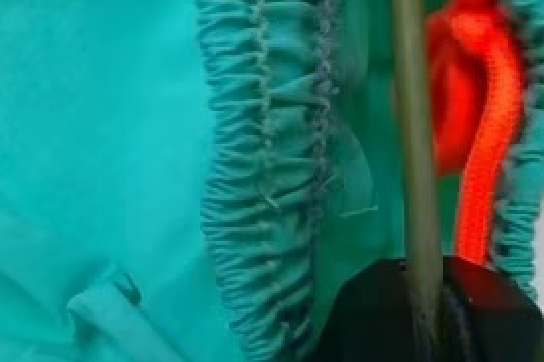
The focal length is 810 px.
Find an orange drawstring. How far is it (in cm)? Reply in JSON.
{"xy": [474, 55], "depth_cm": 9.3}
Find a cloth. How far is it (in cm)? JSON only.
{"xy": [51, 158], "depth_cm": 12.6}
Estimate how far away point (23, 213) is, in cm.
12.4
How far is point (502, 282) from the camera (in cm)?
8.2
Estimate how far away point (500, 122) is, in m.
0.091
